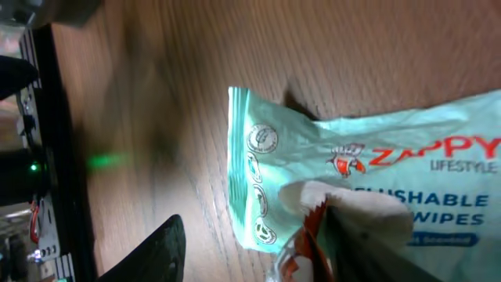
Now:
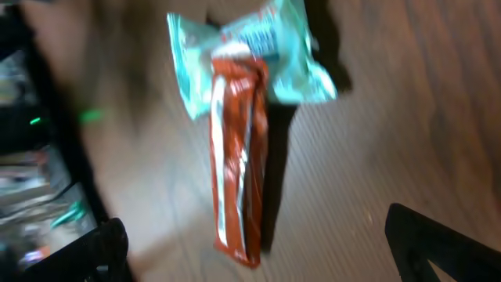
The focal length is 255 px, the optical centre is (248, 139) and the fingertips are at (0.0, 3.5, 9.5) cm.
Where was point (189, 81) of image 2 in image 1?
[247, 194]
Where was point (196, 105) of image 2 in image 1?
[254, 240]
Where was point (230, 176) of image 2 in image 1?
out of view
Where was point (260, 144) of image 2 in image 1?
out of view
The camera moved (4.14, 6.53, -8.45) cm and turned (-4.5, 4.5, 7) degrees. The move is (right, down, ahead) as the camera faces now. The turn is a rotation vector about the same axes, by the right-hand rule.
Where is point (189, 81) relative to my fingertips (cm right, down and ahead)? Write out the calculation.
Same point in image 1: (247, 194)
Lens distortion: small
With the camera's turn undone = (247, 194) rotated by (4.5, -4.5, -7) degrees = (233, 174)
Shift in y = 174 - 81 = 93 px
Pixels from centre = 174 - 139 = 35 px
Depth = (focal length * move down - pixels from centre * move ahead) / shift = (255 * 6.53 - 35 * (-8.45)) / 93 = (1665.15 - (-295.75)) / 93 = 1960.9 / 93 = 21.1 cm
Right of the camera = (x - centre x) * depth / focal length = (189 - 248) * 21.1 / 255 = -4.9 cm
Down from the camera = (y - centre y) * depth / focal length = (81 - 139) * 21.1 / 255 = -4.8 cm
From the fingertips = (right, down, depth) - fingertips = (-4.9, -4.8, 21.1) - (0.0, 3.5, 9.5) = (-4.9, -8.3, 11.6) cm
If I closed now, would that point be between the fingertips? no
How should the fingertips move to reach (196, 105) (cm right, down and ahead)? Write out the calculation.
Same point in image 1: (254, 240)
Lens distortion: small
With the camera's turn undone = (254, 240) rotated by (4.5, -4.5, -7) degrees = (245, 217)
Shift in y = 217 - 105 = 112 px
Pixels from centre = 217 - 139 = 78 px
Depth = (focal length * move down - pixels from centre * move ahead) / shift = (255 * 6.53 - 78 * (-8.45)) / 112 = (1665.15 - (-659.1)) / 112 = 2324.25 / 112 = 20.8 cm
Right of the camera = (x - centre x) * depth / focal length = (196 - 248) * 20.8 / 255 = -4.2 cm
Down from the camera = (y - centre y) * depth / focal length = (105 - 139) * 20.8 / 255 = -2.8 cm
From the fingertips = (right, down, depth) - fingertips = (-4.2, -2.8, 20.8) - (0.0, 3.5, 9.5) = (-4.2, -6.3, 11.3) cm
If I closed now, would that point be between the fingertips? no
